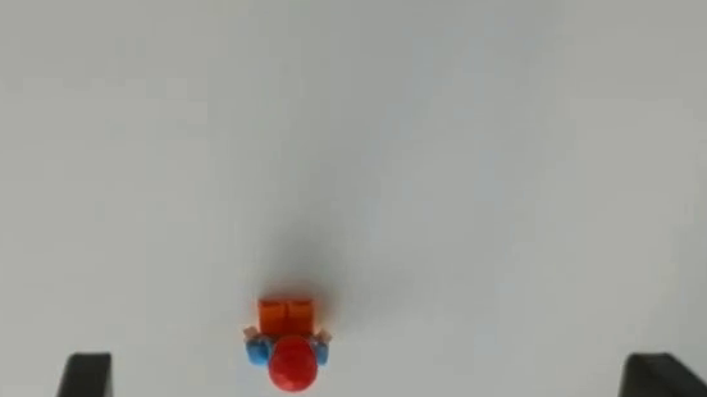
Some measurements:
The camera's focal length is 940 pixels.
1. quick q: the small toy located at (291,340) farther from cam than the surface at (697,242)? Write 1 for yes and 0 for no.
0
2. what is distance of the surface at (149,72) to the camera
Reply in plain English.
The range from the camera to the surface at (149,72) is 24.7 cm.
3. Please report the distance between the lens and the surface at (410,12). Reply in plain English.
The camera is separated from the surface at (410,12) by 25.3 cm.
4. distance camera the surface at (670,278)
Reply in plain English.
As far as I can tell, the surface at (670,278) is 27.6 cm from the camera.
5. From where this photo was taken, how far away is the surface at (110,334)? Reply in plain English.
Looking through the camera, the surface at (110,334) is about 26.1 cm away.
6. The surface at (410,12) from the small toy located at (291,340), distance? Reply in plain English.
Straight-line distance, the surface at (410,12) to the small toy located at (291,340): 9.0 cm.
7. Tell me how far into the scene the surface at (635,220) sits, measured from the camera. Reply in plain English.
The surface at (635,220) appears at a camera distance of 27.2 cm.
